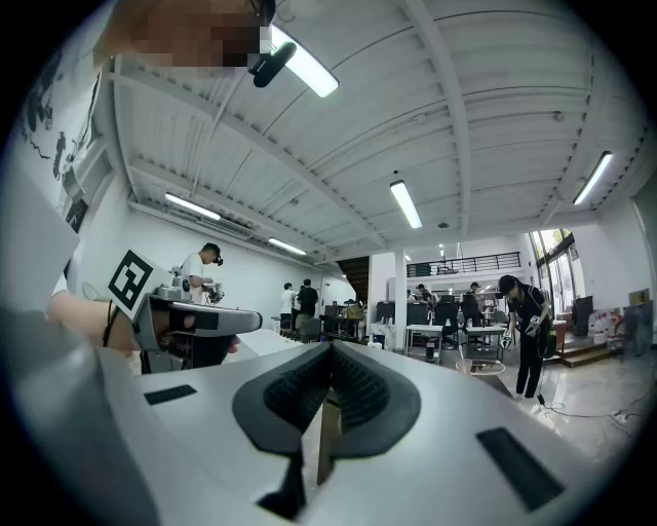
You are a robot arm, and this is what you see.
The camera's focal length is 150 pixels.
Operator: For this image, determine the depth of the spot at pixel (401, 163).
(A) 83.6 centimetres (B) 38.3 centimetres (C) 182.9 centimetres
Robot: C
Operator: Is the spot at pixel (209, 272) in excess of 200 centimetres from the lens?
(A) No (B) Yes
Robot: B
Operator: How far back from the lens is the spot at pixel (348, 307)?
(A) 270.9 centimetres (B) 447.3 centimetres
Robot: B
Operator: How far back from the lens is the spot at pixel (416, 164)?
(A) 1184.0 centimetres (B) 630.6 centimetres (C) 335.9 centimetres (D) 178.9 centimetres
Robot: D
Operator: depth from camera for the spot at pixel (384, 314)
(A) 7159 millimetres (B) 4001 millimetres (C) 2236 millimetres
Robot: B
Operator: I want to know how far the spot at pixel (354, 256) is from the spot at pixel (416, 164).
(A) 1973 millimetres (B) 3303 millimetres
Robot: B
